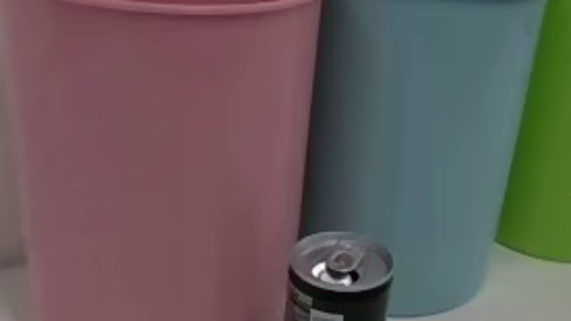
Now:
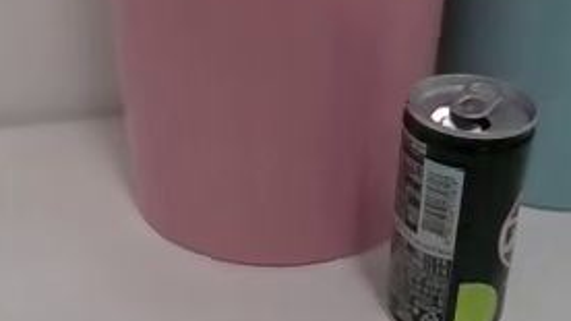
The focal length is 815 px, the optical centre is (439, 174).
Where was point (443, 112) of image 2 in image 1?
[320, 268]
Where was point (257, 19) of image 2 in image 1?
[163, 205]
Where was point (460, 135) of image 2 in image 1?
[337, 289]
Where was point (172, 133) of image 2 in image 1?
[84, 298]
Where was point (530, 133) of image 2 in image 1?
[390, 280]
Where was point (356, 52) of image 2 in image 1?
[243, 221]
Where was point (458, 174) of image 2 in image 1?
[338, 318]
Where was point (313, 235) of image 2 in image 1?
out of view
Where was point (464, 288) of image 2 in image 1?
out of view
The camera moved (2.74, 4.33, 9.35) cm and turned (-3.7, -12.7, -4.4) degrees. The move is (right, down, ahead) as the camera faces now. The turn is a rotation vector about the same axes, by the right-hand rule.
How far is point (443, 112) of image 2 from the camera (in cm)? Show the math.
Match in image 1: (320, 268)
Lens distortion: small
With the camera's turn undone = (320, 268) rotated by (3.7, 12.7, 4.4) degrees = (497, 212)
Shift in y = 212 - 112 = 100 px
Pixels from centre = 212 - 174 = 38 px
Depth = (focal length * move down - pixels from centre * move ahead) / shift = (815 * 4.33 - 38 * 9.35) / 100 = (3528.95 - 355.3) / 100 = 3173.65 / 100 = 31.7 cm
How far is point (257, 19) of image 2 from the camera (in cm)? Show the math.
Match in image 1: (163, 205)
Lens distortion: small
With the camera's turn undone = (163, 205) rotated by (3.7, 12.7, 4.4) degrees = (354, 138)
Shift in y = 138 - 19 = 119 px
Pixels from centre = 138 - 174 = -36 px
Depth = (focal length * move down - pixels from centre * move ahead) / shift = (815 * 4.33 - (-36) * 9.35) / 119 = (3528.95 - (-336.6)) / 119 = 3865.55 / 119 = 32.5 cm
